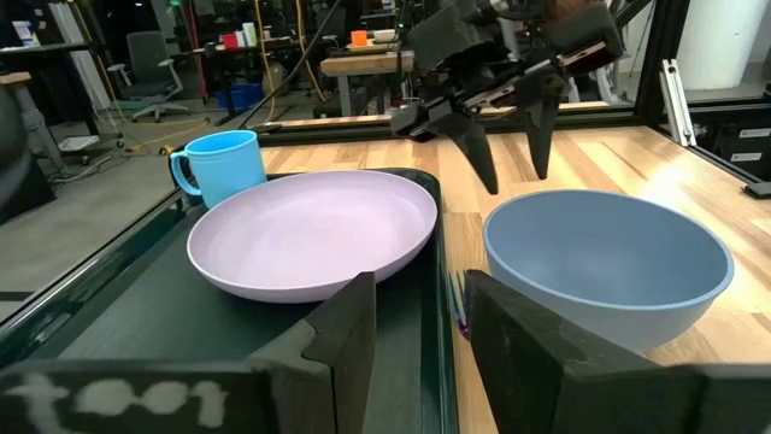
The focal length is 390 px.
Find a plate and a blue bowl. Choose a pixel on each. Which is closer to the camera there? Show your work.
Plate: pixel (319, 227), depth ≈ 45.0 cm
Blue bowl: pixel (600, 253), depth ≈ 32.0 cm
Depths: 32.0 < 45.0
Closer to the camera: blue bowl
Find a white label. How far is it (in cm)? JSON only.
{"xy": [745, 156], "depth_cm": 68.4}
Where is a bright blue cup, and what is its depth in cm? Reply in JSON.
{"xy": [223, 156], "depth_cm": 45.9}
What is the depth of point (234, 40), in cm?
372.0
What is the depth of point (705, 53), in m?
3.07
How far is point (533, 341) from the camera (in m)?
0.07
